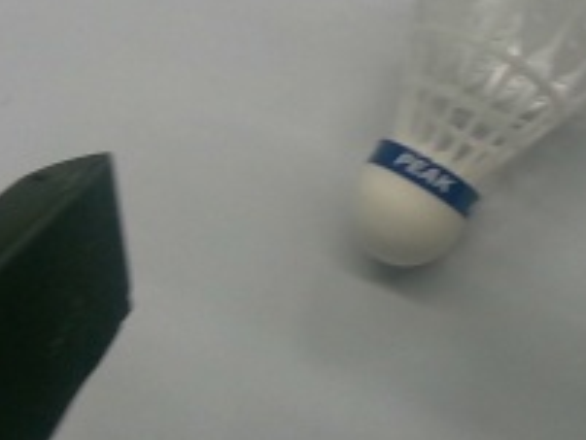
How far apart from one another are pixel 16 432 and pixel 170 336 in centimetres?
8.3

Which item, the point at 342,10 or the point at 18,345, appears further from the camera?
the point at 342,10

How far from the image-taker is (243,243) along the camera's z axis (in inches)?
6.29

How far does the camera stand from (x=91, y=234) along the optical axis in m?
0.088

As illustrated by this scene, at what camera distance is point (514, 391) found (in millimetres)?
133

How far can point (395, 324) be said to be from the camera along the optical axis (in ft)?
0.473

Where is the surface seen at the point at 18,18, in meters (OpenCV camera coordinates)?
(-0.086, -0.064, 0.207)

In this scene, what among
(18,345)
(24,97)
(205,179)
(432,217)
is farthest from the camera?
(24,97)

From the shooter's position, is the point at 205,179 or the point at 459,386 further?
the point at 205,179

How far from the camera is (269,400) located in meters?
0.143

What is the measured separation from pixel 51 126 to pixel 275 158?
2.65 inches

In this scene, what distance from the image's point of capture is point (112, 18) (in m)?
0.199

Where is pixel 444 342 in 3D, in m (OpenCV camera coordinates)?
(0.034, 0.027, 0.140)

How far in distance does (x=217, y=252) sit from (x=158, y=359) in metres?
0.029

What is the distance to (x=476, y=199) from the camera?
138 mm

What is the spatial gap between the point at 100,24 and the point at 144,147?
50mm

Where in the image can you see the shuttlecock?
[497,77]

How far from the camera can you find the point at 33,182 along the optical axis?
89mm
